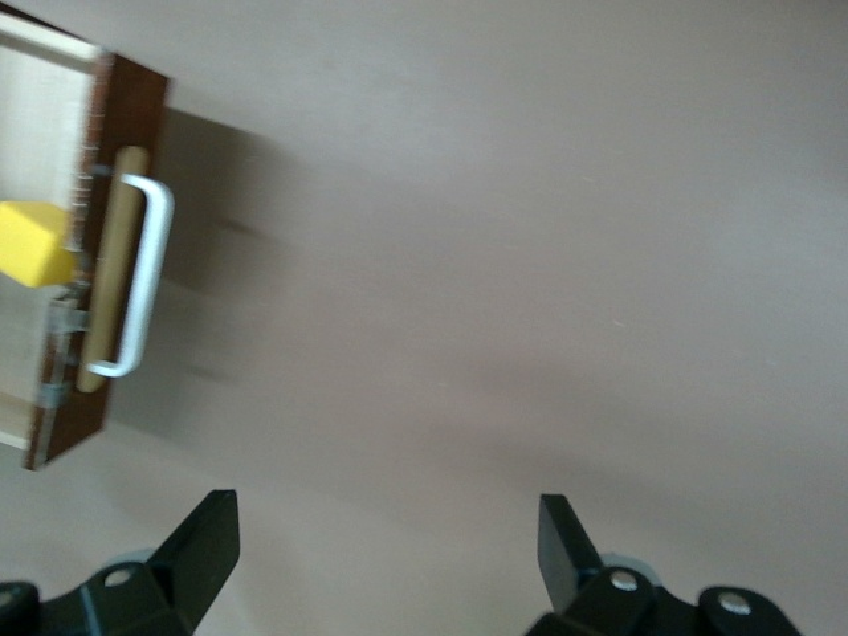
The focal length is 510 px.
> The handle — left of the gripper or not?
yes
> Please estimate how far the handle lies ahead of the gripper tips along its pointing axis. Answer in cm.
24.8
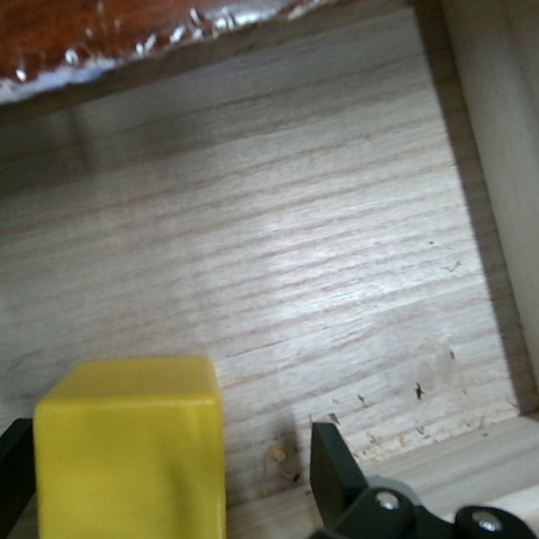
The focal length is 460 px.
> The block at (130, 448) — left of the gripper or not?
yes
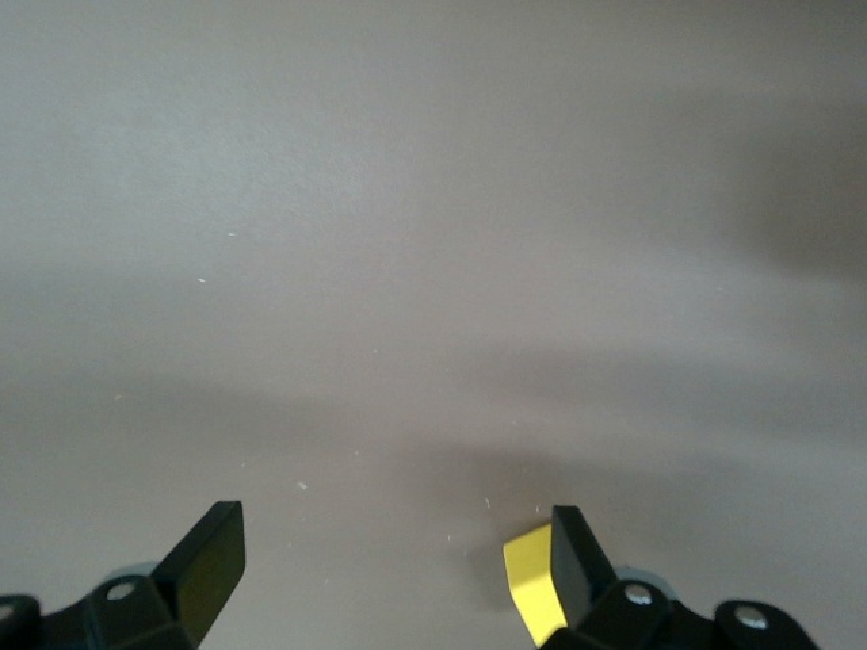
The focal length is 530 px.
> The block at (534, 584) — left of the gripper or not?
no
